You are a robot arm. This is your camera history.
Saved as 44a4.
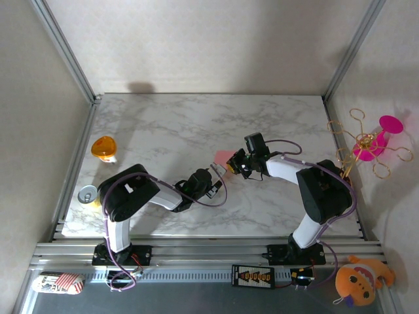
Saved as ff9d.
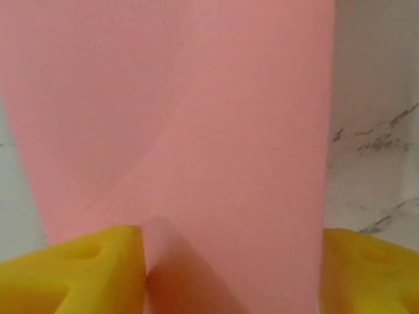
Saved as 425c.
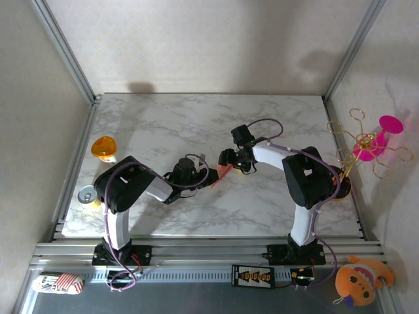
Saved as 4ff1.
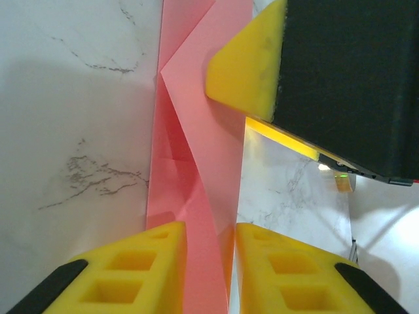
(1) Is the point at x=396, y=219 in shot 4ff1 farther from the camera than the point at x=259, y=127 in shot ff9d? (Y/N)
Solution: Y
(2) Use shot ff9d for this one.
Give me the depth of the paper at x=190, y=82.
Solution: 9.7 cm
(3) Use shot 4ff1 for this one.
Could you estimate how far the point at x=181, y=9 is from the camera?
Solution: 11.7 cm
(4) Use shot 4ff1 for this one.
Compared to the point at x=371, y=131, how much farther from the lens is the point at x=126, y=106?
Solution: 2.9 cm
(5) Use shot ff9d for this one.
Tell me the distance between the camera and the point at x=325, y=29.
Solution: 7.2 cm
